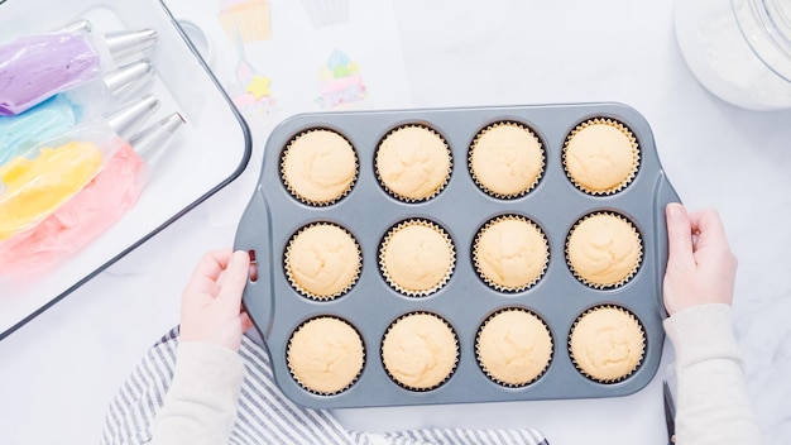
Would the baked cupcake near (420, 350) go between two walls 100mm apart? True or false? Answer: True.
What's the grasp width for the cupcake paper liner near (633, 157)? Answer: ~70mm.
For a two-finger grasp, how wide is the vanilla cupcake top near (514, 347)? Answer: ~70mm.
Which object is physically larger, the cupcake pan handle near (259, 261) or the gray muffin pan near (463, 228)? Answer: The gray muffin pan.
